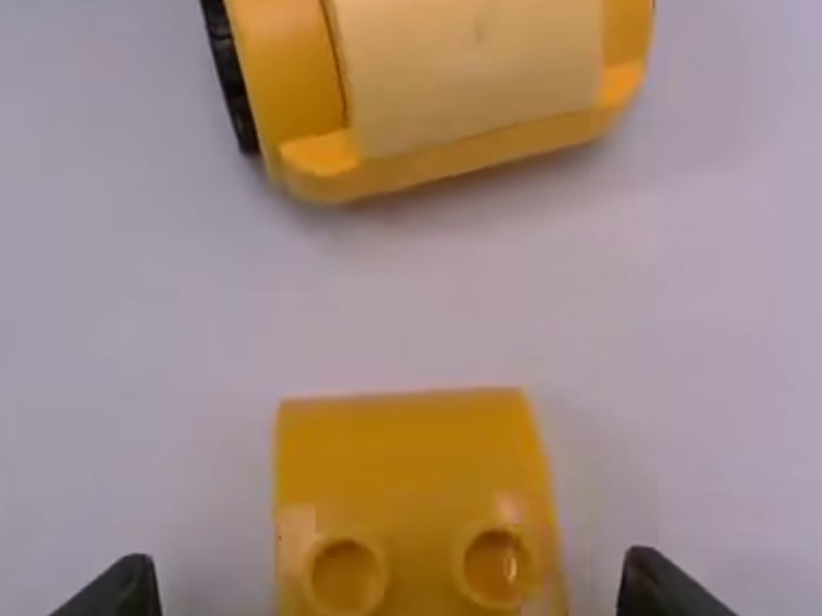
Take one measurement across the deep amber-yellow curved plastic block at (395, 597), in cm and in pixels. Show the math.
Real size ≈ 2.9 cm
Edges: (277, 602), (564, 591)
Size in the image = √((564 - 277)² + (602 - 591)²) = 287 px
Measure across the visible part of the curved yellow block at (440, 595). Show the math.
Real size ≈ 2.9 cm
Edges: (277, 602), (564, 591)
Size in the image = √((564 - 277)² + (602 - 591)²) = 287 px
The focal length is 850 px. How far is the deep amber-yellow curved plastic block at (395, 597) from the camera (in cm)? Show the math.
Distance = focal length × real size / size in the image = 850 × 2.9 / 287 = 8.6 cm
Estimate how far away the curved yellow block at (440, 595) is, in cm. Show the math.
Distance = focal length × real size / size in the image = 850 × 2.9 / 287 = 8.6 cm
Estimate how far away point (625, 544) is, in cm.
11.2
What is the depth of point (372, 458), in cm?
9.0
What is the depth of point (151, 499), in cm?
11.3
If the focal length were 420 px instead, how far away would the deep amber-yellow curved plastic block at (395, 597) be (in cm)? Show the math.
Distance = focal length × real size / size in the image = 420 × 2.9 / 287 = 4.2 cm
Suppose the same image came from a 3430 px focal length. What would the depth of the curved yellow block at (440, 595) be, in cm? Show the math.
Distance = focal length × real size / size in the image = 3430 × 2.9 / 287 = 34.7 cm
